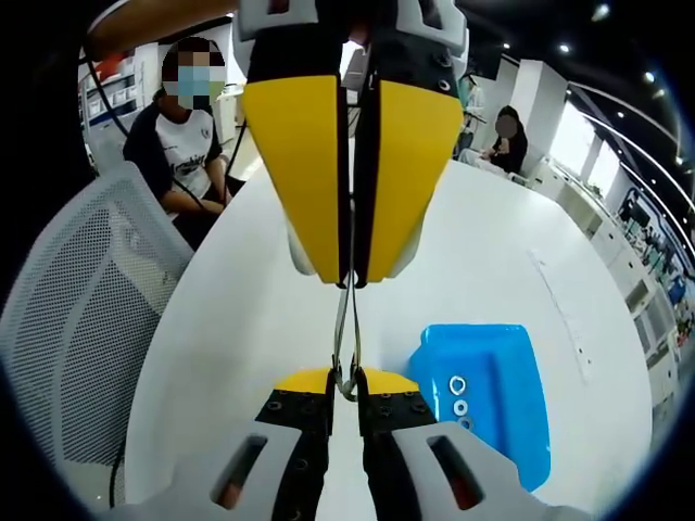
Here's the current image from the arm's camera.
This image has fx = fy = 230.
is the spot at column 404, row 295 closer than 60 cm to the camera
a. Yes b. No
a. Yes
State how much farther from the camera the spot at column 245, row 143 is than the spot at column 523, row 390.
a. 41 cm b. 238 cm c. 74 cm d. 133 cm
b. 238 cm
Is the separation between the spot at column 166, row 299 and the camera under 9.3 cm?
a. Yes b. No
b. No
Is the spot at column 527, row 257 nearer to the point the photo was taken from than the spot at column 529, row 165?
a. Yes b. No
a. Yes
Length of the straight line joining the spot at column 245, row 143 and the spot at column 493, row 121?
a. 294 cm b. 172 cm c. 503 cm
a. 294 cm
Checking: how far is the spot at column 493, row 121 from my camera right now?
a. 89 cm b. 29 cm c. 157 cm d. 51 cm
c. 157 cm
